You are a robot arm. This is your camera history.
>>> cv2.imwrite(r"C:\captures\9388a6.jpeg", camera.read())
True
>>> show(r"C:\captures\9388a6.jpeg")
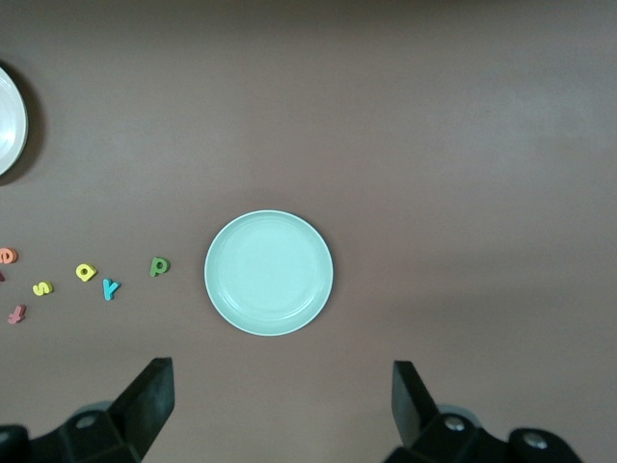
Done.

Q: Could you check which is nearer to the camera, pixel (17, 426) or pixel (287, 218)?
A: pixel (17, 426)
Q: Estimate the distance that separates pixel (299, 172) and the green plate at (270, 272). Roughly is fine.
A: 17 centimetres
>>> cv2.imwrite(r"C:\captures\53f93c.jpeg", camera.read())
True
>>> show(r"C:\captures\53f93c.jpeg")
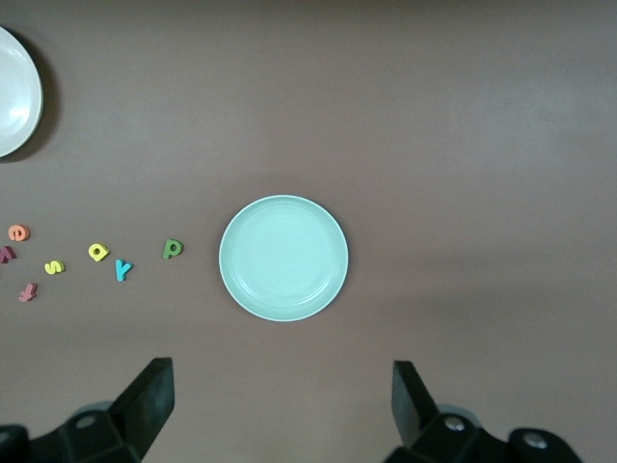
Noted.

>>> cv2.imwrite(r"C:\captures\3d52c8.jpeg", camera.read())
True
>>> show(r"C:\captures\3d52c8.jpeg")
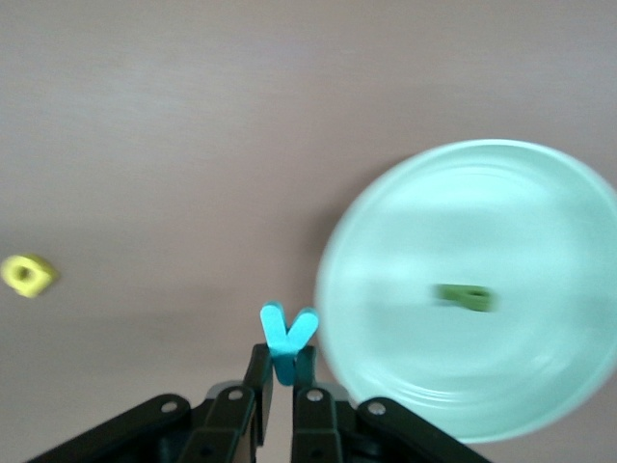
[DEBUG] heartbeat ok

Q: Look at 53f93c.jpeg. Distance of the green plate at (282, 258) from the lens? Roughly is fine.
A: 60 centimetres
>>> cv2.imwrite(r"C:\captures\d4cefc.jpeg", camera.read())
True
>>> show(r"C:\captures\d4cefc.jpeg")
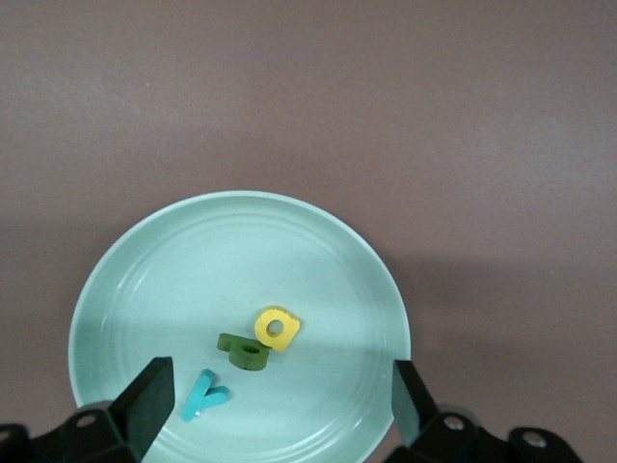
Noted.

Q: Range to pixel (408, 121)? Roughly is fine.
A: 23 centimetres
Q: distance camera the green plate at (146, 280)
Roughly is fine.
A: 23 centimetres
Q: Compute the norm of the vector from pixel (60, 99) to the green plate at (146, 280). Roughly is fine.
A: 12 centimetres
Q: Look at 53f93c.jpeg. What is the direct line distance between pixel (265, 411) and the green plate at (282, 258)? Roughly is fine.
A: 27 centimetres
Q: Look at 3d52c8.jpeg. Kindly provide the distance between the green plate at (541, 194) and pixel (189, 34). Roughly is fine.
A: 24 centimetres
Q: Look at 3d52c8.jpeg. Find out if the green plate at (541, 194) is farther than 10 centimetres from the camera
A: yes
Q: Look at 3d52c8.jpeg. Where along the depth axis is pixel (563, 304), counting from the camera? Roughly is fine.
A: 25 centimetres
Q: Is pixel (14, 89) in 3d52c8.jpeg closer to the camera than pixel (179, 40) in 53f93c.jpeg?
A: yes
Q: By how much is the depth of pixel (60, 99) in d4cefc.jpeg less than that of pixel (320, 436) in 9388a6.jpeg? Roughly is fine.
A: 42 centimetres
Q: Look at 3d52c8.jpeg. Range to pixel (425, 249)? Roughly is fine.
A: 25 centimetres
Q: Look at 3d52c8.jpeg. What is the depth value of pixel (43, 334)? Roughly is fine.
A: 26 centimetres
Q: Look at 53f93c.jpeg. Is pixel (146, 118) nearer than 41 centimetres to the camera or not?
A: no
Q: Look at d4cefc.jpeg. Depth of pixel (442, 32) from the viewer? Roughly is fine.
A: 23 centimetres
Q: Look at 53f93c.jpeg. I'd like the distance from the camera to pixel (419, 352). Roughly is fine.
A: 63 centimetres
